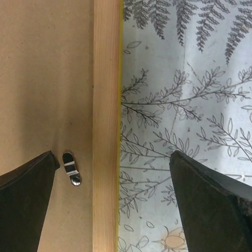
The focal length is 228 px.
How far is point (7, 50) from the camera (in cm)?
15.7
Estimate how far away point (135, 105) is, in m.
0.15
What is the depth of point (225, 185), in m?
0.09
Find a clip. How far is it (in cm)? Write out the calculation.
Pixel: (72, 168)
Endpoints: (65, 152), (77, 185)
Size in the image = sqrt((77 - 65)^2 + (185 - 152)^2) = 35 px
Actual size ≈ 2.5 cm
Depth = focal length * actual size / size in the image = 228 * 2.5 / 35 = 16.3 cm
